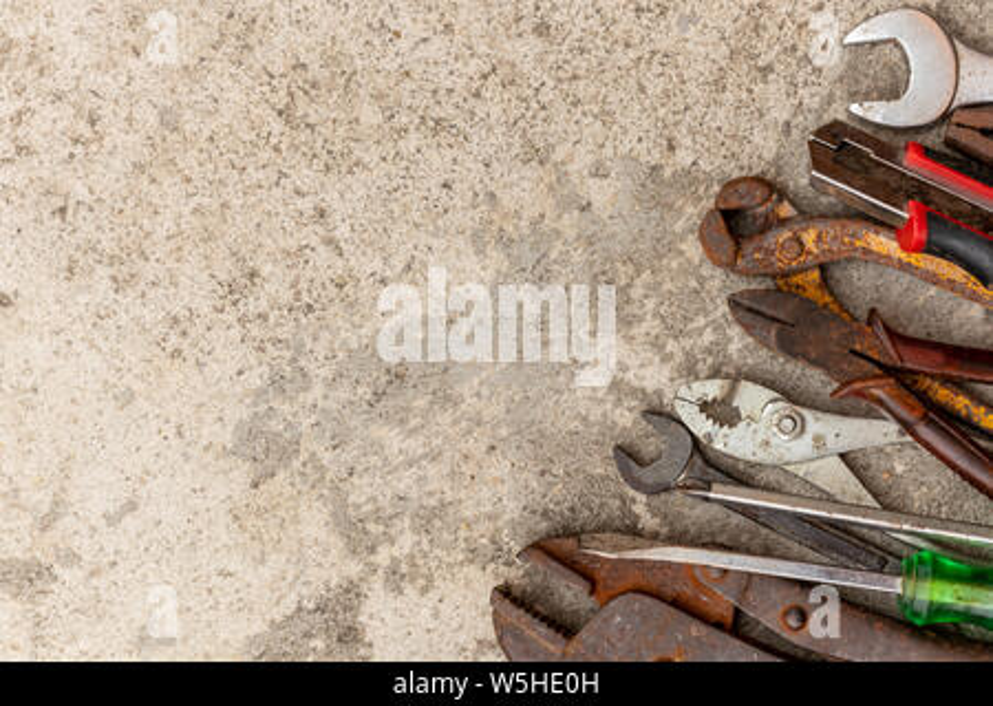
How far off is the rusty metal hand tool at column 616, row 634 from the wrench head at column 921, row 69? 24.6 cm.
What's the distance from my viewpoint to the hand tool with worn handle at column 769, row 519? 53.5 cm.
Looking at this photo, what's the depth of the rusty metal hand tool at column 616, row 634? 53.5 cm.
Tell me if the wrench head at column 921, row 69 would slide into a 10 cm opening without touching the sides. (yes/no) Yes.
